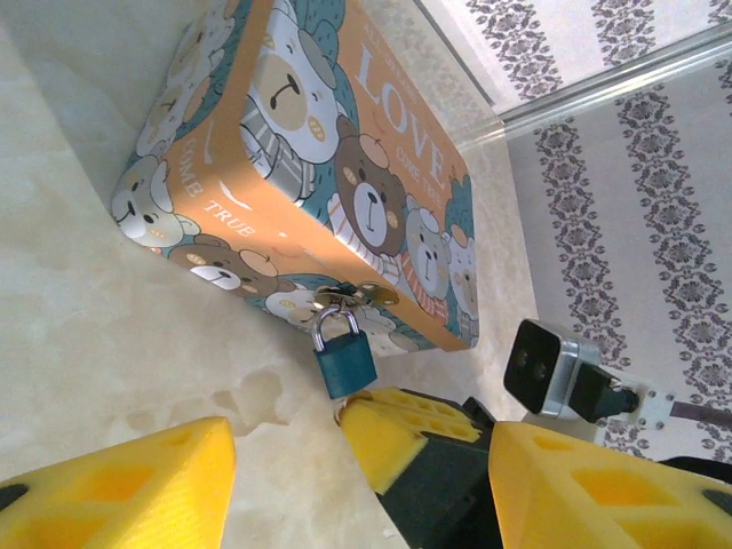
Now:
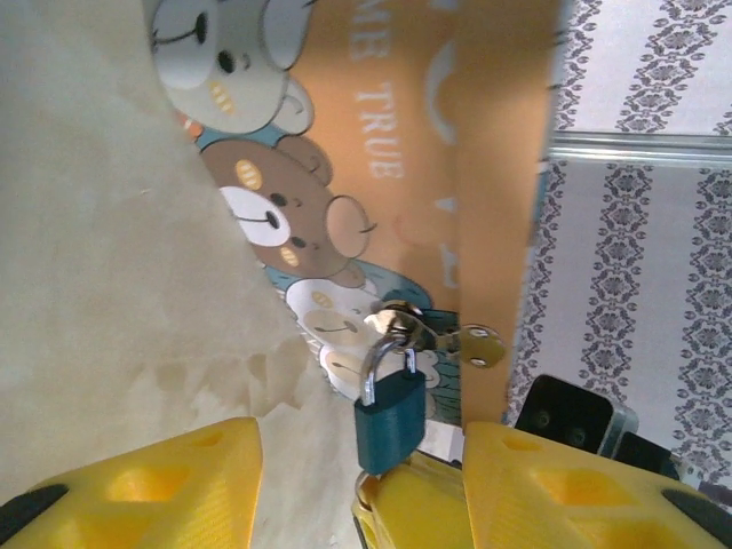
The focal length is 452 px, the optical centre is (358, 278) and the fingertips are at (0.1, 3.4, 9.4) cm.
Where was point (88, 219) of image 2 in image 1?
[43, 340]
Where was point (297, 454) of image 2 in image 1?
[302, 461]
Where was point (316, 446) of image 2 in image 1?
[323, 453]
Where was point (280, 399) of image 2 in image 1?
[260, 420]
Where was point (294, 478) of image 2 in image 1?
[306, 481]
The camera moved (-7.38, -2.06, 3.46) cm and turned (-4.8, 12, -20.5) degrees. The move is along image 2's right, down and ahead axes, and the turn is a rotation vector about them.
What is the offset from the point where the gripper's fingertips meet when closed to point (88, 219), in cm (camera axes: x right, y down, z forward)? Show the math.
In image 1: (43, 340)
Lens distortion: small
Without the rotation = (43, 340) rotated by (4.8, -12, 20.5) degrees = (-119, 155)
Shift in x = -119 - 88 = -207 px
Pixels from centre = -119 - 358 = -477 px
Depth = (focal length × move right - pixels from centre × move ahead) / shift = (452 × (-7.38) - (-477) × 3.46) / (-207) = (-3335.76 - (-1650.42)) / (-207) = -1685.34 / (-207) = 8.1 cm
Right of the camera = (x - centre x) × depth / focal length = (88 - 358) × 8.1 / 452 = -4.8 cm
Down from the camera = (y - centre y) × depth / focal length = (219 - 278) × 8.1 / 452 = -1.1 cm
From the fingertips = (right, down, depth) - fingertips = (-4.8, -1.1, 8.1) - (0.1, 3.4, 9.4) = (-4.9, -4.5, -1.3) cm
Would closing now pinch that exact spot? no
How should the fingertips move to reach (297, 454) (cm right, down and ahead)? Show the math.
In image 1: (302, 461)
Lens distortion: small
Without the rotation = (302, 461) rotated by (4.8, -12, 20.5) degrees = (149, 380)
Shift in x = 149 - 297 = -148 px
Pixels from centre = 149 - 358 = -209 px
Depth = (focal length × move right - pixels from centre × move ahead) / shift = (452 × (-7.38) - (-209) × 3.46) / (-148) = (-3335.76 - (-723.14)) / (-148) = -2612.62 / (-148) = 17.7 cm
Right of the camera = (x - centre x) × depth / focal length = (297 - 358) × 17.7 / 452 = -2.4 cm
Down from the camera = (y - centre y) × depth / focal length = (454 - 278) × 17.7 / 452 = 6.9 cm
From the fingertips = (right, down, depth) - fingertips = (-2.4, 6.9, 17.7) - (0.1, 3.4, 9.4) = (-2.5, 3.5, 8.3) cm
Would closing now pinch that exact spot? no
